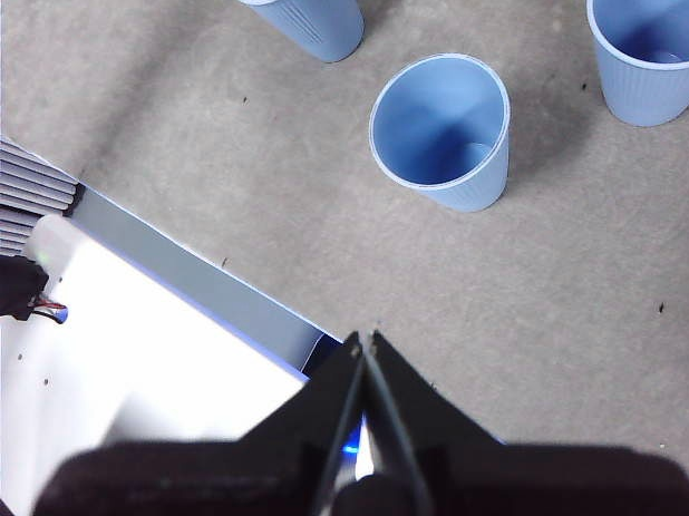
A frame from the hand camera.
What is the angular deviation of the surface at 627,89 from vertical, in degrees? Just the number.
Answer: 8
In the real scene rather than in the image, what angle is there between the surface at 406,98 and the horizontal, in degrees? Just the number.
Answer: 88
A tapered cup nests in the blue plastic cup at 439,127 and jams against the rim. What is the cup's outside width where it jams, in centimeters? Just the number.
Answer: 7
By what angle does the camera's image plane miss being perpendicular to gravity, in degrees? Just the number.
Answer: 26
